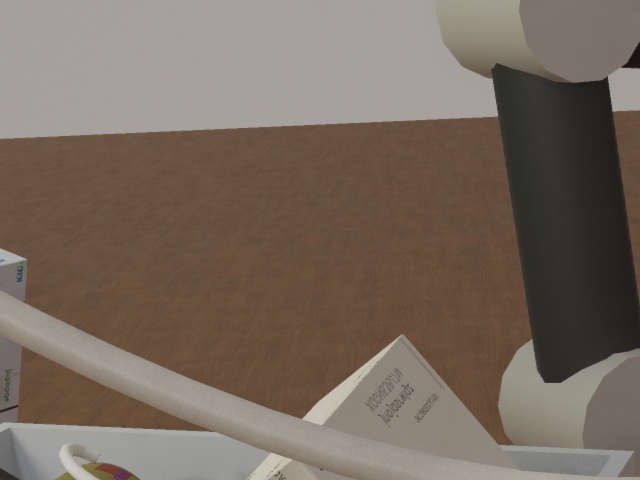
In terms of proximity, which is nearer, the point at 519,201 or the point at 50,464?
the point at 50,464

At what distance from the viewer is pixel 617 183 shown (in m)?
1.263

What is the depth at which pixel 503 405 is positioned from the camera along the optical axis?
4.408 feet

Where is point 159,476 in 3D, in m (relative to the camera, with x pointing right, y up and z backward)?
(-0.098, -0.144, -1.056)

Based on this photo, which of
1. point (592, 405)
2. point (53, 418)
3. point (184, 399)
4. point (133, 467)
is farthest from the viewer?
point (53, 418)

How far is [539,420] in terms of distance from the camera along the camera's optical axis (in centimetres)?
129.7

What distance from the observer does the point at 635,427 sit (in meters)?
1.265

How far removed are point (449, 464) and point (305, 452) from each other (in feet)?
0.121

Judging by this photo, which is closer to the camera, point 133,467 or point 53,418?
point 133,467

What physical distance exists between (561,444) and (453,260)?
142.0 centimetres

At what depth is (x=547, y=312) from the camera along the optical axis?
4.187 feet

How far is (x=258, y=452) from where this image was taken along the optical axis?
103.1 cm

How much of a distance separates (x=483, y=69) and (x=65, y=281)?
149.9 cm

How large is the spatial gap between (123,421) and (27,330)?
4.396ft

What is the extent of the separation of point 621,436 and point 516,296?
43.61 inches

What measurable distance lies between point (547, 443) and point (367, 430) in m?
0.510

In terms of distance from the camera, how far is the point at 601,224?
4.114ft

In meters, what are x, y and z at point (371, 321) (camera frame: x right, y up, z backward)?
(0.067, -0.106, -2.242)

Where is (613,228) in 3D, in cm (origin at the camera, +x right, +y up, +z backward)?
(21.4, 0.8, -126.0)

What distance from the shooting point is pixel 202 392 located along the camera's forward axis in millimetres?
449

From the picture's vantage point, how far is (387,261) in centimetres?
271.5

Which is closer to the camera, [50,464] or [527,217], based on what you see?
[50,464]

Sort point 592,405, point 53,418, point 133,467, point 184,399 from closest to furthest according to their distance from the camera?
point 184,399 < point 133,467 < point 592,405 < point 53,418
